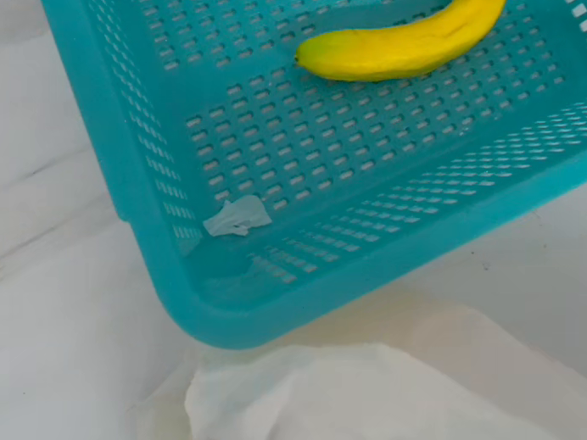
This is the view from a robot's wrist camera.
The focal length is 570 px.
Prompt: Depth of point 91,381 from the viewer?
Response: 311 mm

Prompt: Find the distance between point 271,320 and point 91,381.
Response: 134 mm

Prompt: Estimate the extra distance from the camera to point 333,86 compared with point 271,320.
Response: 127 mm

